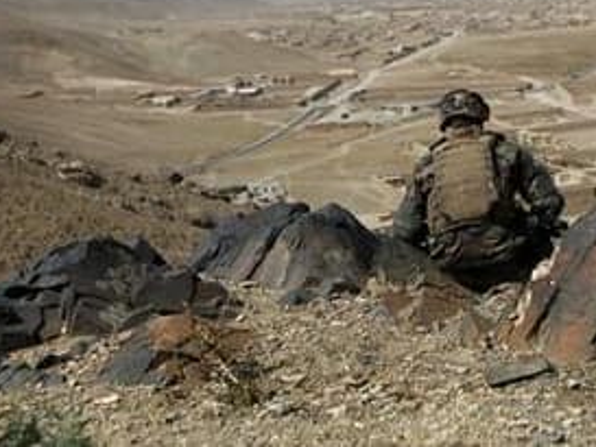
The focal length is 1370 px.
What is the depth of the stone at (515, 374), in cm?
669.5
